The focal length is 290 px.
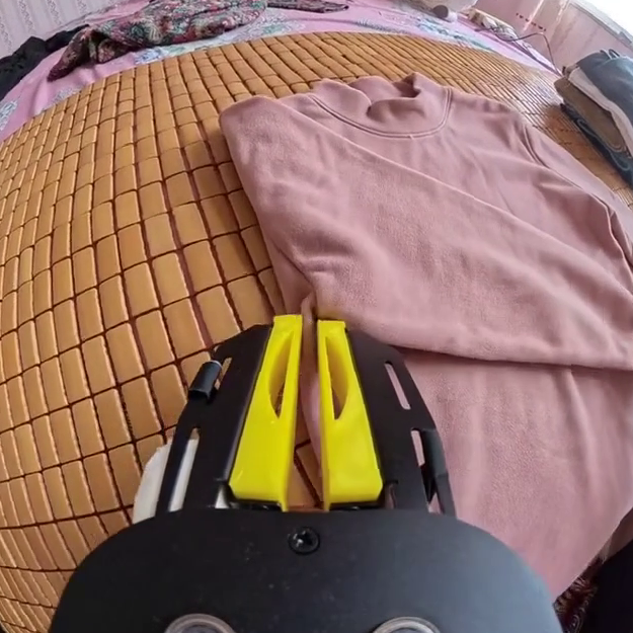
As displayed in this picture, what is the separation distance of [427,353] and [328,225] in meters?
0.105

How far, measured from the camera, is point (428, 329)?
0.562ft

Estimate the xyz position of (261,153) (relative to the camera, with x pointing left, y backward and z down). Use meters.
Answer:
(0.042, -0.195, -0.124)

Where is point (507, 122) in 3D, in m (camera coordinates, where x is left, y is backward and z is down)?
(-0.242, -0.261, -0.245)

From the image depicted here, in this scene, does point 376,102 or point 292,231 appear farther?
point 376,102

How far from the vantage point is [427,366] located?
175mm

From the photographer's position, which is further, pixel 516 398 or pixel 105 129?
pixel 105 129

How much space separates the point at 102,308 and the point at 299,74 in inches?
12.87

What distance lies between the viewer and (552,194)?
0.766 ft

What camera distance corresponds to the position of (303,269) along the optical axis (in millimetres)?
169

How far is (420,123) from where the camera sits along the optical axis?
234mm

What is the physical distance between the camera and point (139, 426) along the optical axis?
5.51 inches

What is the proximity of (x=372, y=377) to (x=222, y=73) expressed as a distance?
0.382 metres

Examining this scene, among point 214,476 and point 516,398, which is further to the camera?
point 516,398

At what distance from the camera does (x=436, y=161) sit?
0.225 metres

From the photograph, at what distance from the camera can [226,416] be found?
0.076 meters

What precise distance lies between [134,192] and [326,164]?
0.156 metres

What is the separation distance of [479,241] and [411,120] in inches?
5.54

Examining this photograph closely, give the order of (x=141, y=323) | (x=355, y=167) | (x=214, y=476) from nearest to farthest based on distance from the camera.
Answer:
1. (x=214, y=476)
2. (x=141, y=323)
3. (x=355, y=167)

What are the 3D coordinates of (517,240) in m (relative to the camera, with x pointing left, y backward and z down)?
(-0.178, -0.212, -0.067)

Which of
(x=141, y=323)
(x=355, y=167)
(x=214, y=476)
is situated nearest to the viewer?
(x=214, y=476)

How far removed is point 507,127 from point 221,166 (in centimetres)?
34.0

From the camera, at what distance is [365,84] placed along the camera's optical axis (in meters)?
0.239
